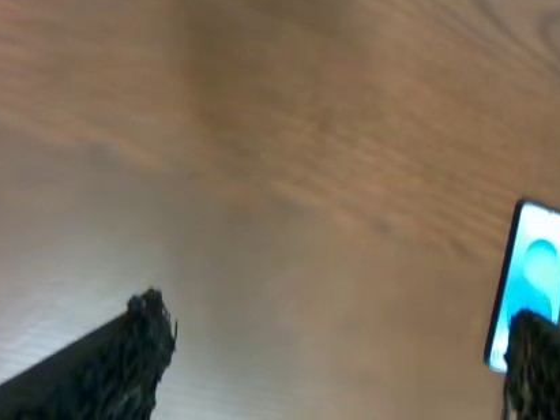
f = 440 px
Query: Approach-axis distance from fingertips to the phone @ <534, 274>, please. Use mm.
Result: 273 millimeters
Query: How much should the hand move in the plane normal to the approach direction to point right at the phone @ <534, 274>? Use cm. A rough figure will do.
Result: right 19 centimeters and down 20 centimeters
